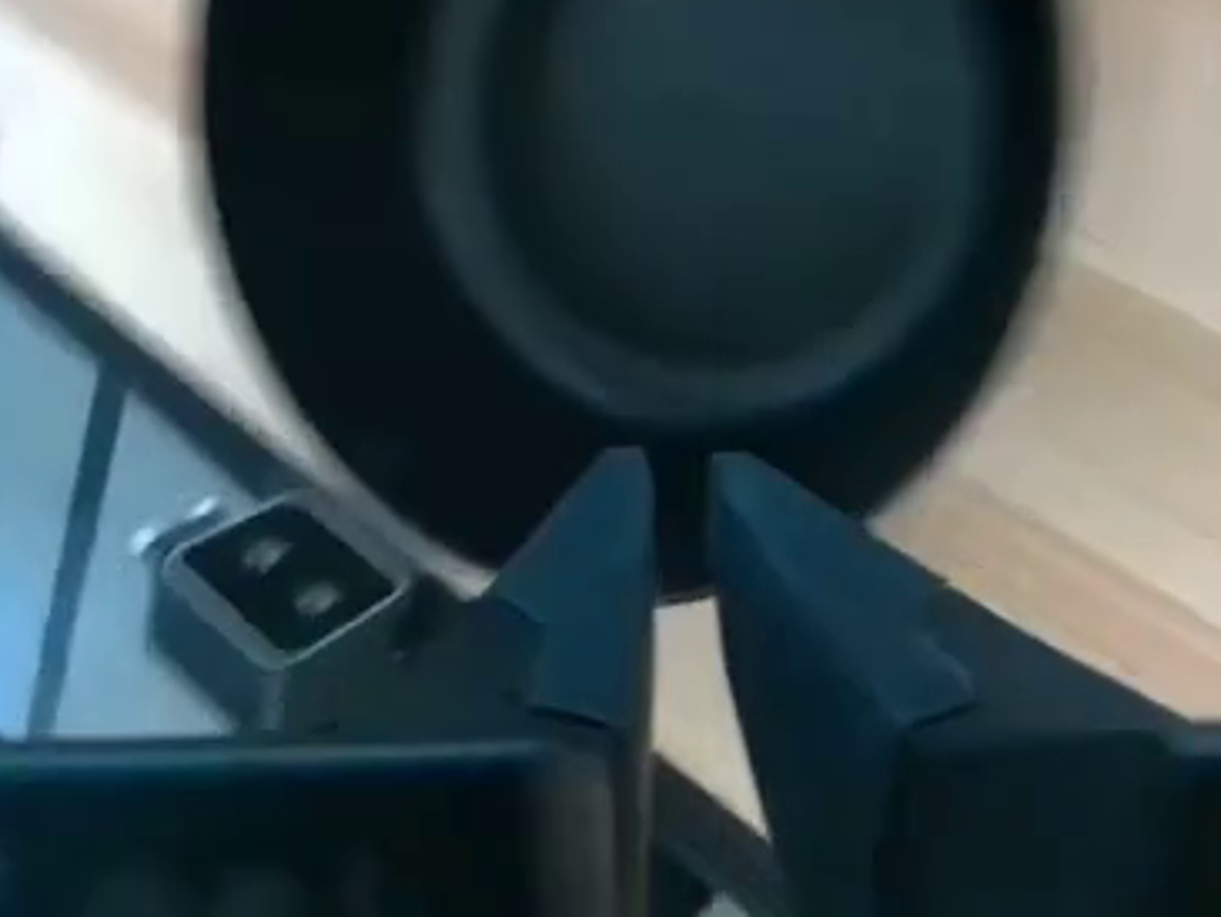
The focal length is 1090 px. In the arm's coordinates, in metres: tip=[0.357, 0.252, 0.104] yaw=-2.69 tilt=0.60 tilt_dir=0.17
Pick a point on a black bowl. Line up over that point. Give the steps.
Black bowl: pixel (640, 148)
Going straight down, the gripper lands at: (980, 320)
Offset right in the image ≈ -0.076 m
Offset up in the image ≈ 0.027 m
Image right, in the arm's axes = (cos(yaw), sin(yaw)) = (cos(-2.69), sin(-2.69)) = (-0.900, -0.436)
Image up, in the arm's axes = (-sin(yaw), cos(yaw)) = (0.436, -0.900)
Move = offset right × image right + offset up × image up = -0.076 × (-0.900, -0.436) + 0.027 × (0.436, -0.900) = (0.080, 0.009) m
New position = tip + move = (0.357, 0.252) + (0.080, 0.009) = (0.437, 0.261) m
Distance to move = √(0.080² + 0.009²) = 0.081 m
Lined up before the move (within 0.02 m)? 0.081 ≥ 0.02, so no
